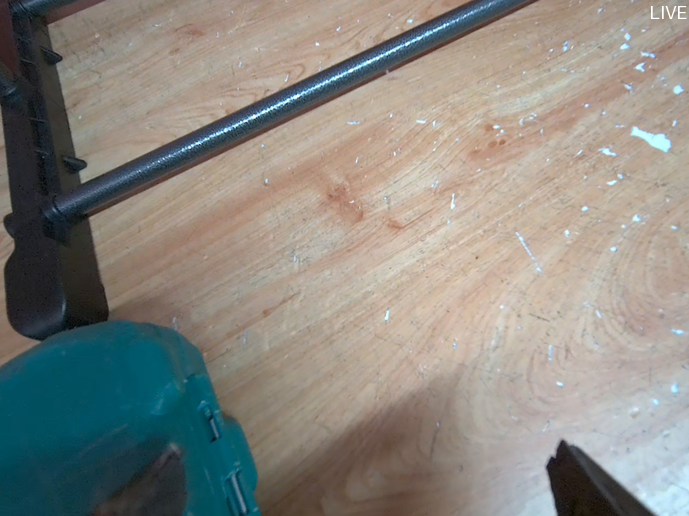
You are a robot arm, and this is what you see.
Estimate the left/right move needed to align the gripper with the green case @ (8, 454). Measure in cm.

10.3 centimetres left.

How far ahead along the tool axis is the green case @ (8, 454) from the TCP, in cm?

0.8 centimetres.

